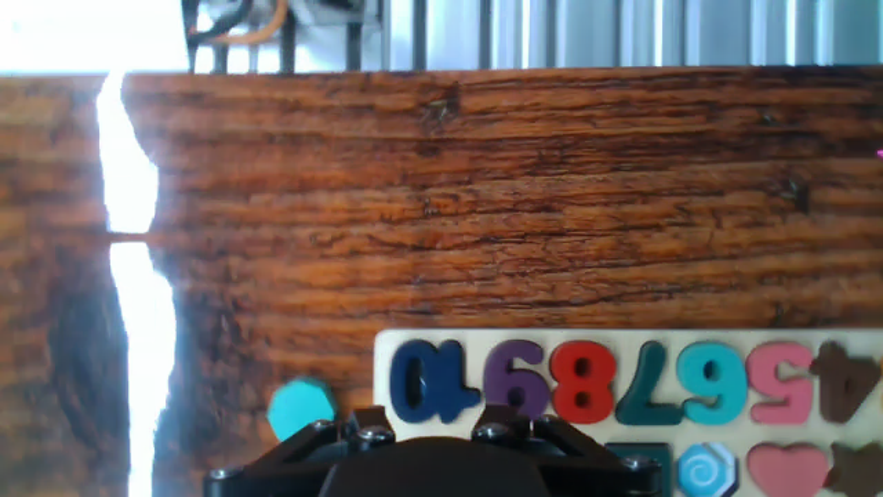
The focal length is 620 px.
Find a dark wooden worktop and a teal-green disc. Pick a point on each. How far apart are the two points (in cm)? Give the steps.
Dark wooden worktop: at (455, 207), depth: about 37.2 cm
Teal-green disc: at (298, 406), depth: about 35.8 cm
Difference in the image plane: about 14.6 cm
Depth difference = 37.2 - 35.8 = 1.4 cm
Total distance = sqrt(difference in the image plane^2 + depth difference^2) = sqrt(14.6^2 + 1.4^2) = 14.7 cm
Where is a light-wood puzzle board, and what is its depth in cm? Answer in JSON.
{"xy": [618, 362], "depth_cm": 36.2}
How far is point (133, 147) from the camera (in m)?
0.373
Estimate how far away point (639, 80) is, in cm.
37.2
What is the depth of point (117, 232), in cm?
37.2
